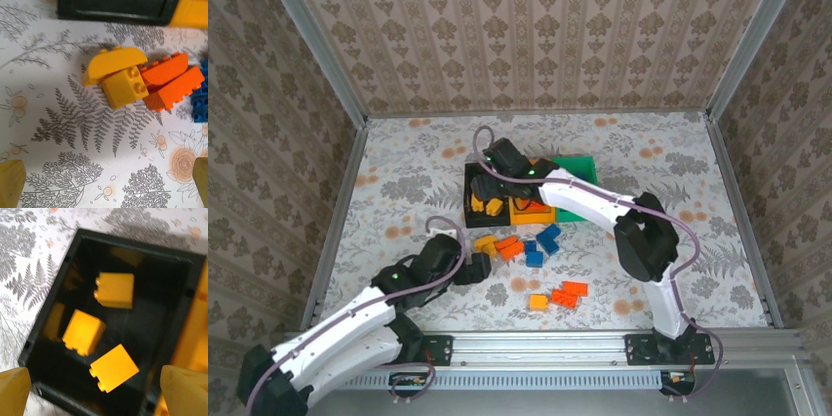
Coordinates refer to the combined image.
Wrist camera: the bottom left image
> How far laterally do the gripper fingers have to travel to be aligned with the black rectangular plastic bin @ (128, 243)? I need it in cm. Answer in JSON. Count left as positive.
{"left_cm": -3.1}
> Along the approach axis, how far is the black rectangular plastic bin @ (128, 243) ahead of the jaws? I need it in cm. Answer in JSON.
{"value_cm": 9.8}
